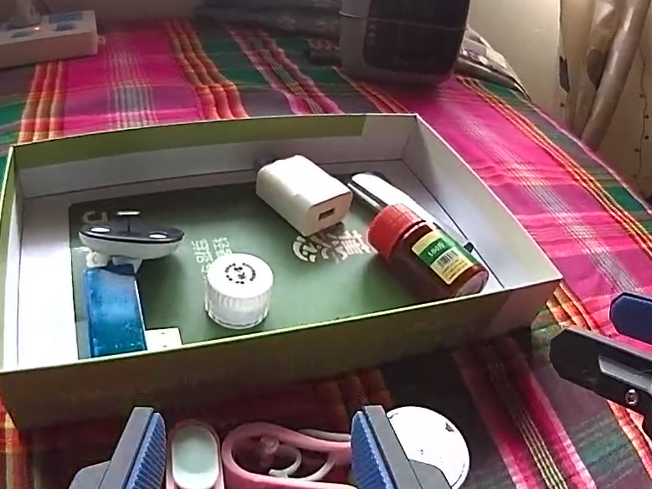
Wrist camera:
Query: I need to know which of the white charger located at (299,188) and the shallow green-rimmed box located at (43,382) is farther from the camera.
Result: Probably the white charger.
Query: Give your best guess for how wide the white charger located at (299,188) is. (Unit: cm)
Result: 4.7 centimetres or so.
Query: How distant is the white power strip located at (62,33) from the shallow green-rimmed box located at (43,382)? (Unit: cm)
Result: It's about 37.2 centimetres.
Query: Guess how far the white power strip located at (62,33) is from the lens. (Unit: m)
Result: It's roughly 0.401 metres from the lens.
